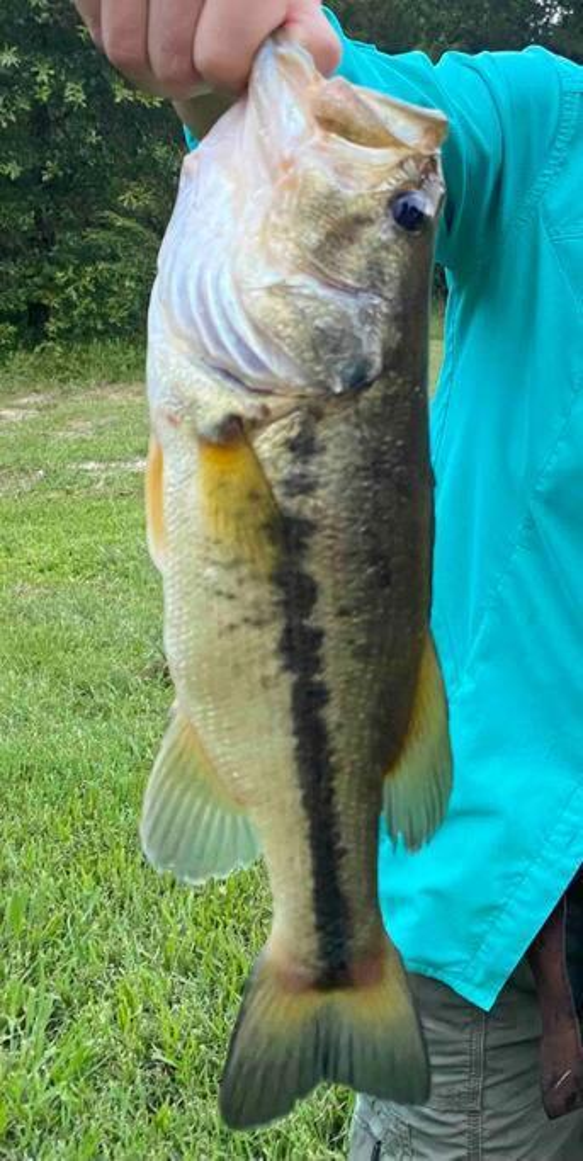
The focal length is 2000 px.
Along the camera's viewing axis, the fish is 74.1 cm out.
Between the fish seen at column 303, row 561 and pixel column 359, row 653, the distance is 4.5 cm.
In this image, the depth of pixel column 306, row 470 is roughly 72.7 cm.
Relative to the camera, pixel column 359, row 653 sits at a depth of 76.0 cm.
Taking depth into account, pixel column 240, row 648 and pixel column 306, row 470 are 7.4 cm apart.
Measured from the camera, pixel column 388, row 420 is 73.5 cm away.
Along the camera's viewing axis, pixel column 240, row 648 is 74.9 cm out.
